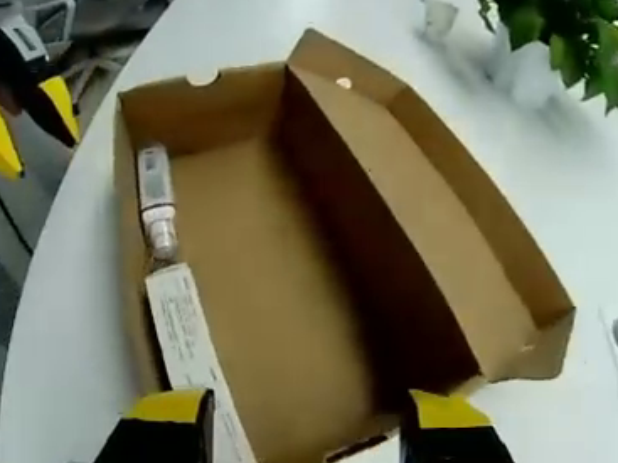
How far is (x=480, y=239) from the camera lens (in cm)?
29.7

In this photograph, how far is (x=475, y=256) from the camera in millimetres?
258

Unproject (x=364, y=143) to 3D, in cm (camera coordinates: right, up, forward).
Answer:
(4.1, 6.5, 25.7)

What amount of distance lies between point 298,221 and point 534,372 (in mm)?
214

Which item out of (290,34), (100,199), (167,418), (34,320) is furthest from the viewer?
(290,34)

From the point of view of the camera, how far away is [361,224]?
242mm

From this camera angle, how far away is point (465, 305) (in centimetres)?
18.7

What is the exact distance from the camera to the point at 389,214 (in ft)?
0.681

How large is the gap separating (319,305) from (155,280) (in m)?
0.121

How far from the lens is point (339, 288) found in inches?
10.55

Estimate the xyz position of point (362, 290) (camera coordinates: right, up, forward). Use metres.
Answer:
(0.039, -0.043, 0.257)

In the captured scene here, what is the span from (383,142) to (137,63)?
378 millimetres

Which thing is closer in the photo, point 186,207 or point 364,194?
point 364,194

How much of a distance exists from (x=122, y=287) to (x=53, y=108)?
0.463 ft

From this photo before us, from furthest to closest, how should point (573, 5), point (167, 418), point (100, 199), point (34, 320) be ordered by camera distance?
point (573, 5) → point (100, 199) → point (34, 320) → point (167, 418)

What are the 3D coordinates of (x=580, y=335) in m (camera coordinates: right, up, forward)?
(0.271, -0.105, 0.270)

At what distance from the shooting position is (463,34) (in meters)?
0.688

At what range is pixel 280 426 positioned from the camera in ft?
0.666

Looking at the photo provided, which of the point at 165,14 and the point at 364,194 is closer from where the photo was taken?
the point at 364,194

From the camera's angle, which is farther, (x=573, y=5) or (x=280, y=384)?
(x=573, y=5)

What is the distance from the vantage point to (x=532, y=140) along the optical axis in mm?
455

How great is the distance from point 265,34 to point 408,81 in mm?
242

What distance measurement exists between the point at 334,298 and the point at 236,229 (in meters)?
0.096
